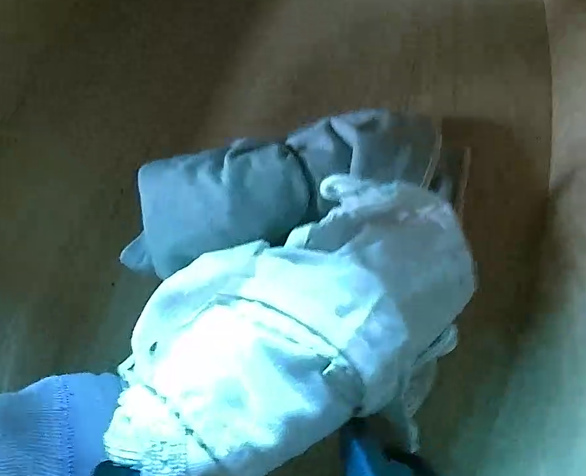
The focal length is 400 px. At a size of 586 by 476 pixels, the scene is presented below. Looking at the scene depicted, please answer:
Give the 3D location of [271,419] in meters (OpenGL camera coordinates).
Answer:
(-0.004, -0.038, -0.079)

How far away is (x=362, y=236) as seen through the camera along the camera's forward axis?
102mm

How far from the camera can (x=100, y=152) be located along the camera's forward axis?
224 mm

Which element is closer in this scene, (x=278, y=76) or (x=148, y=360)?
(x=148, y=360)

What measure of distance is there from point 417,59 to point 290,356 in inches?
8.56

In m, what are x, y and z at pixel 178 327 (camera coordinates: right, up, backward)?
(-0.029, -0.022, -0.096)

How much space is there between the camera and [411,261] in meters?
0.10

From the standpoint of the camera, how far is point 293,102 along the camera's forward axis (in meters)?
0.22

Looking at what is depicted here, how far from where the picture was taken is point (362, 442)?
90mm

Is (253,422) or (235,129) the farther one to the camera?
(235,129)

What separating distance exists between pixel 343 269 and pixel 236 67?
0.603 ft

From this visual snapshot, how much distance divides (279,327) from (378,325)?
2.3 cm

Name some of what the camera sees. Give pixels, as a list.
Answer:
- purple-blue garment (35, 438)

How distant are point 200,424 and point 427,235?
0.08 m

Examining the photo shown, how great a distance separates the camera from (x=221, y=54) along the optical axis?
0.24 meters

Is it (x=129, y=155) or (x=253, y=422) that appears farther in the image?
(x=129, y=155)

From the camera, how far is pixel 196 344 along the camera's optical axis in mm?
89

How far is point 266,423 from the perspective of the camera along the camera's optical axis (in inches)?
3.09
